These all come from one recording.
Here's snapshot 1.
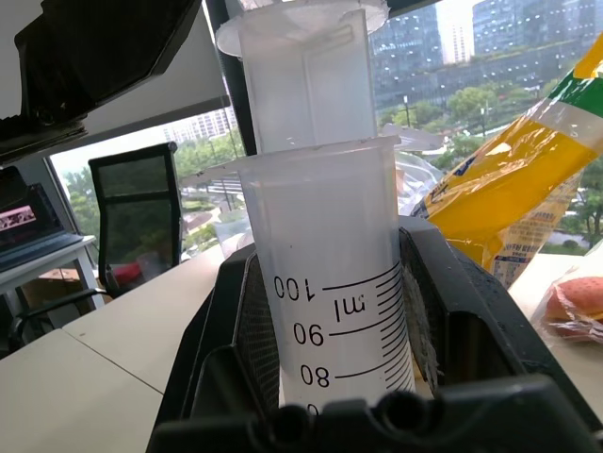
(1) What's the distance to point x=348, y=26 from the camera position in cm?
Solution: 7.7 cm.
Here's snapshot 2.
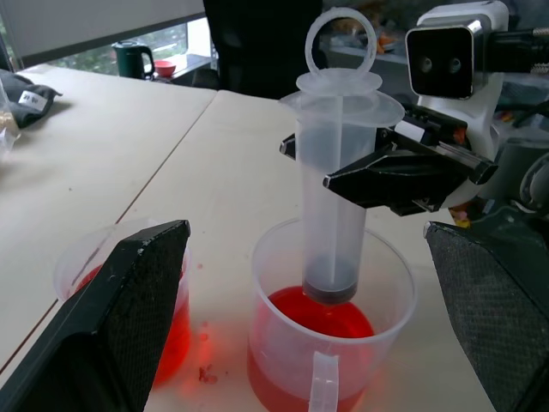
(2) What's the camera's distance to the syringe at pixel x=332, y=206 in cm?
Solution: 16.8 cm.
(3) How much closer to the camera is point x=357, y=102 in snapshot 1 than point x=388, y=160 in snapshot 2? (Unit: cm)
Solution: 7.6 cm.
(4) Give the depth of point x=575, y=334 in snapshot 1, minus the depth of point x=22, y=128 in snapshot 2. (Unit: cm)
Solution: -14.9 cm.
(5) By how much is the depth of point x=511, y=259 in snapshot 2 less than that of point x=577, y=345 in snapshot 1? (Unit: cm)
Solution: 25.9 cm.
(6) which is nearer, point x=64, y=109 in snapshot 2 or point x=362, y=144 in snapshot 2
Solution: Point x=362, y=144 in snapshot 2.
